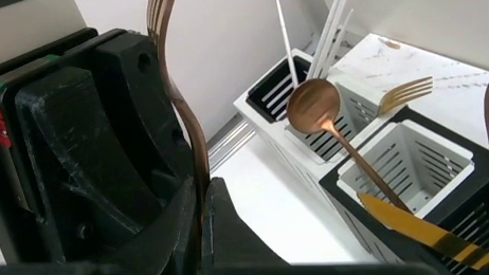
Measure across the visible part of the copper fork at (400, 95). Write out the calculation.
True size ≈ 5.0 cm
Endpoints: (379, 105), (432, 81)
Size in the image = √((432 − 379)² + (105 − 81)²) = 58 px
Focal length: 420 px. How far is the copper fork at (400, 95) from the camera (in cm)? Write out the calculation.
Distance from the camera = focal length × true size ÷ size in the image = 420 × 5.0 ÷ 58 = 36.2 cm
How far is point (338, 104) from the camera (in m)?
0.354
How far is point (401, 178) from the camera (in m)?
0.406
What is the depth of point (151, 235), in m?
0.093
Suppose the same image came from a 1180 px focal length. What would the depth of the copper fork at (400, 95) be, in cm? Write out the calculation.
Distance from the camera = focal length × true size ÷ size in the image = 1180 × 5.0 ÷ 58 = 101.7 cm
